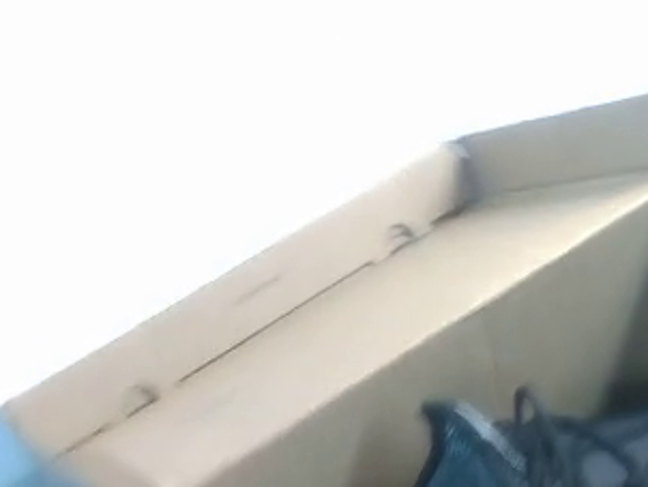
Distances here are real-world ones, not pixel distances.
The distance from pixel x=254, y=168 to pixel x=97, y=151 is 3.9 inches.
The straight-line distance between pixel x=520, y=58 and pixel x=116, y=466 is 14.9 inches.
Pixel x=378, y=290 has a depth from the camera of 27.9 inches.
